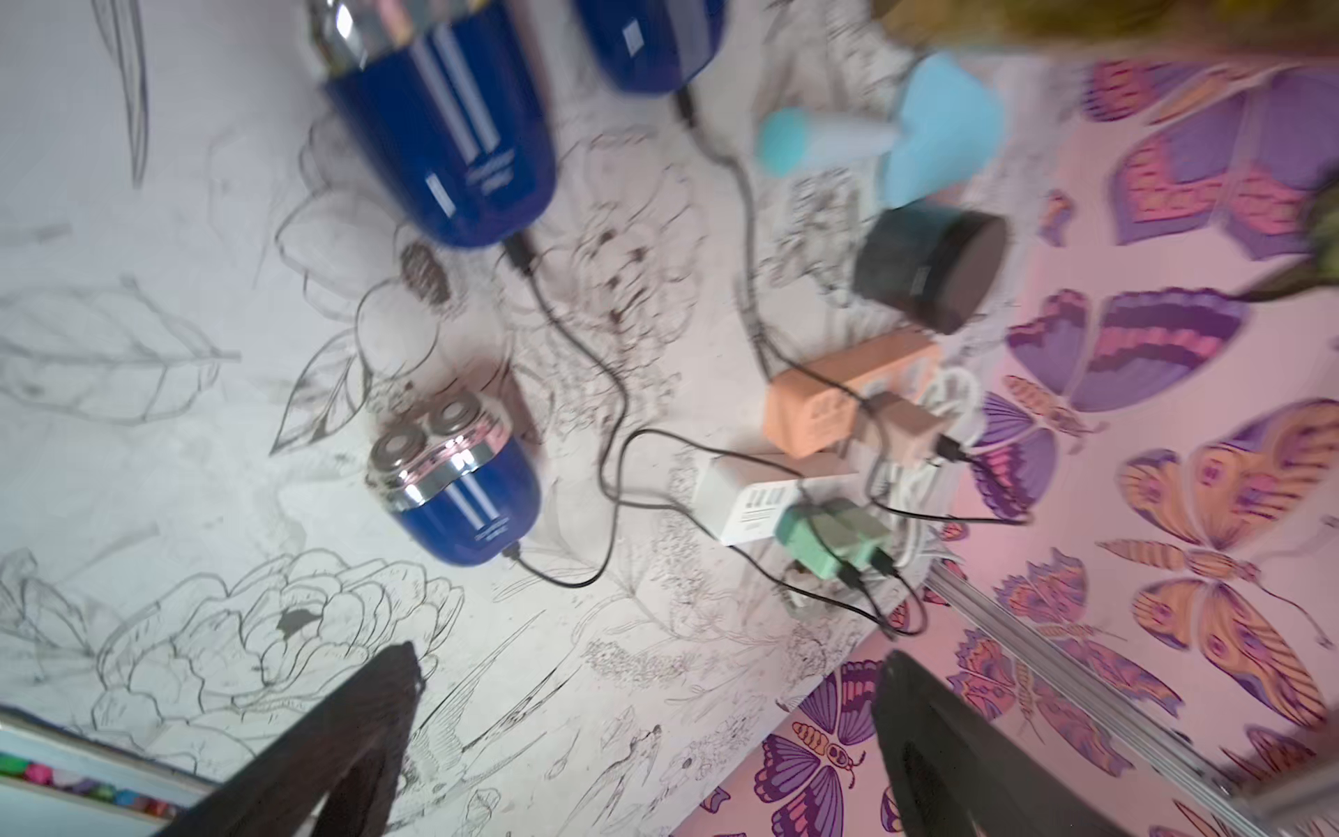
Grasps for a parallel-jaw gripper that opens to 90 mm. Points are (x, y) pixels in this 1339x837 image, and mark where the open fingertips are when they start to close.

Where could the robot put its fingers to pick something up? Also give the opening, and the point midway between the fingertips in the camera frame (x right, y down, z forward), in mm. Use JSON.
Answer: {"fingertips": [[368, 516], [534, 415]], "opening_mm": 75, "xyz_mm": [-82, 21, 200]}

